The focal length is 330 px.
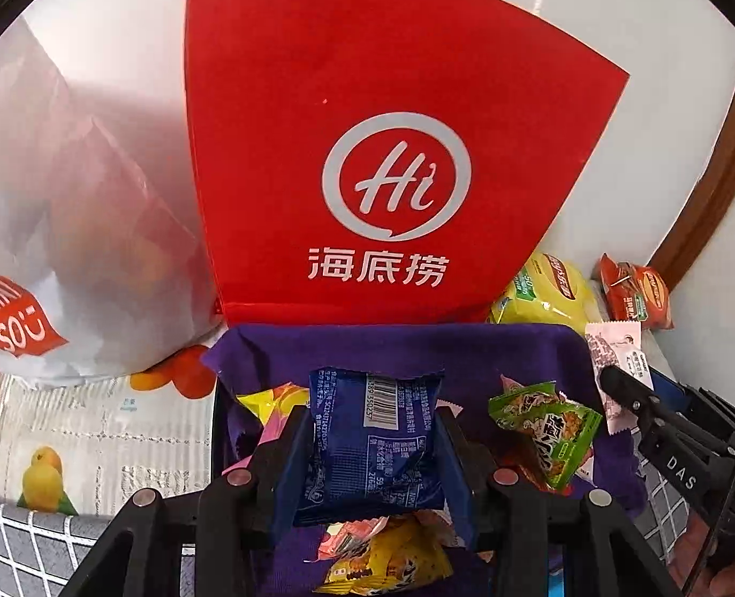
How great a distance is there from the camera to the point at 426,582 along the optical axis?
139 mm

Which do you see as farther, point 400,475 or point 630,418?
point 630,418

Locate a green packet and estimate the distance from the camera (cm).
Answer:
(548, 436), 17.8 cm

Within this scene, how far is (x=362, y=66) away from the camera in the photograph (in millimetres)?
123

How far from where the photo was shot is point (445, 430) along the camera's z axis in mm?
96

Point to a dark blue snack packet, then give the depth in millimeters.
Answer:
(377, 457), 99 millimeters

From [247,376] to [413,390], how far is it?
0.142m

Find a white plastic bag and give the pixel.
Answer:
(56, 227)

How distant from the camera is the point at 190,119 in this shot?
5.01 inches

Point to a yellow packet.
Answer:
(388, 564)

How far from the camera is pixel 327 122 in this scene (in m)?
0.144

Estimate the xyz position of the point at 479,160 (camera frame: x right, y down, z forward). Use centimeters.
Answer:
(6.2, -7.9, 16.6)

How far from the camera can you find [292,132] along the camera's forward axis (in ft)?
0.477

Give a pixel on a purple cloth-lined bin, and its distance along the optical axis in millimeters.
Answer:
(377, 342), 258 millimeters

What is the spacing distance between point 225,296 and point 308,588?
0.675ft

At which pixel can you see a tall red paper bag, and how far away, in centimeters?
(377, 173), 17.1 centimeters

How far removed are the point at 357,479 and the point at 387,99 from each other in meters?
0.161

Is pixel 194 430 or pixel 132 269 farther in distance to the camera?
pixel 194 430

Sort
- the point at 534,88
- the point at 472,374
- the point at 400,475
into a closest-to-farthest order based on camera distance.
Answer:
1. the point at 400,475
2. the point at 534,88
3. the point at 472,374

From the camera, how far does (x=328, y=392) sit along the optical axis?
0.115 metres

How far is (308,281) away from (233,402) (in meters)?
0.097

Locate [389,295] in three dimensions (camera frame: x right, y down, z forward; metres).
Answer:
(0.016, -0.002, 0.241)

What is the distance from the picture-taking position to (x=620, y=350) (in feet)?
0.571
